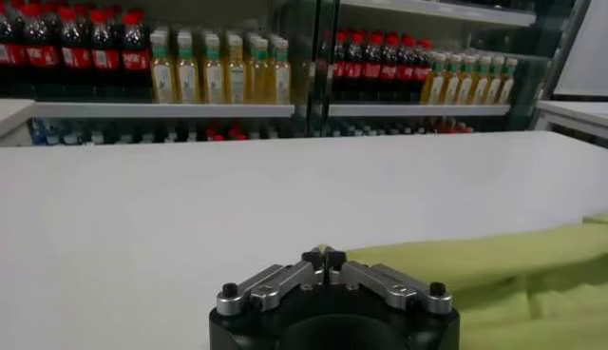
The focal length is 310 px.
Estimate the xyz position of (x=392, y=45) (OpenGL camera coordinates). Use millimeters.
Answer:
(315, 477, -1108)

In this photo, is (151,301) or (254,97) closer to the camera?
(151,301)

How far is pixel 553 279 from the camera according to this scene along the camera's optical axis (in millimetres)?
281

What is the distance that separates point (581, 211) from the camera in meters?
0.43

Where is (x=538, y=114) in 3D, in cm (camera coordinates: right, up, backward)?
(94.2, 26.3, -124.9)

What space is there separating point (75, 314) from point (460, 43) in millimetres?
1793

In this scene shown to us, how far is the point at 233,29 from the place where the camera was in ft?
3.88

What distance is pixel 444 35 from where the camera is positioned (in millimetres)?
1489

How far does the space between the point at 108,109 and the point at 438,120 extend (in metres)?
1.36

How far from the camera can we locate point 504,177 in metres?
0.51

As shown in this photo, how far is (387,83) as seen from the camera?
1.16 meters

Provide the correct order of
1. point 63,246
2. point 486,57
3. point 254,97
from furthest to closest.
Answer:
point 486,57 > point 254,97 > point 63,246

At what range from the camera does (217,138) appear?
1052 mm

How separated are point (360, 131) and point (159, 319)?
1.14 m

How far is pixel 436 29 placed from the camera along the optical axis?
1455mm

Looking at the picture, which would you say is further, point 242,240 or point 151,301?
point 242,240

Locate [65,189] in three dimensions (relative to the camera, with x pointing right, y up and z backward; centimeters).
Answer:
(-27.2, -1.1, -35.3)

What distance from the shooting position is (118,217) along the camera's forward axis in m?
0.32

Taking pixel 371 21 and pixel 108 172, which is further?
pixel 371 21

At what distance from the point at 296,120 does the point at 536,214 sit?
0.76m

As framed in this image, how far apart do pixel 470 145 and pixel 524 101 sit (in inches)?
36.82

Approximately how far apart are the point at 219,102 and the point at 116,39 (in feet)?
1.04

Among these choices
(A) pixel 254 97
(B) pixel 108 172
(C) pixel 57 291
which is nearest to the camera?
(C) pixel 57 291
